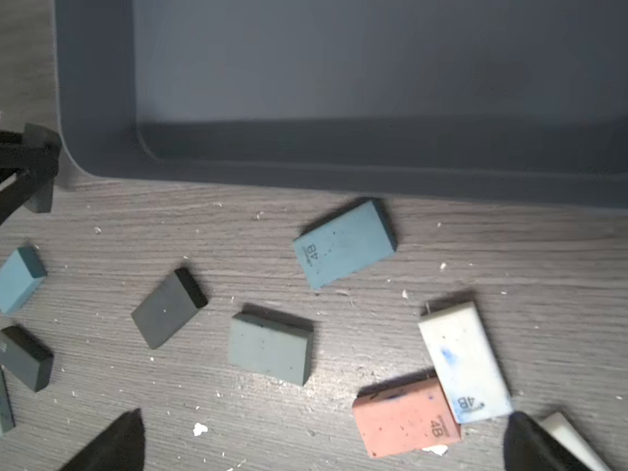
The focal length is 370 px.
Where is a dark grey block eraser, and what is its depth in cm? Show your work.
Pixel: (27, 358)
Endpoints: (11, 372), (38, 341)
Span in pixels = sqrt((38 - 11)^2 + (372 - 341)^2) = 41 px
Real span: about 3.0 cm
Depth = focal length * real span / span in pixels = 370 * 3.0 / 41 = 27.1 cm
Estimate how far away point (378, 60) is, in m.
0.16
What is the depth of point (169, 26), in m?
0.20
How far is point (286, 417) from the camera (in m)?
0.20
